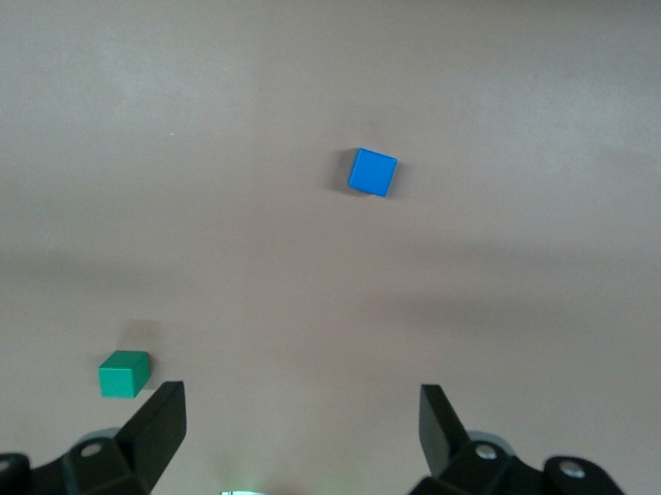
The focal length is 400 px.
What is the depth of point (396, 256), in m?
0.576
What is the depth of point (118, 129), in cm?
52.4
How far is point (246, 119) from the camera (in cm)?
52.4
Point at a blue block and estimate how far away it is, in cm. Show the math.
Location: (373, 170)
Edge pixels: (353, 167), (392, 178)
Size in pixels = sqrt((392 - 353)^2 + (178 - 167)^2) = 41 px
Physical size: about 5.0 cm
Distance = focal length * physical size / size in pixels = 400 * 5.0 / 41 = 48.8 cm
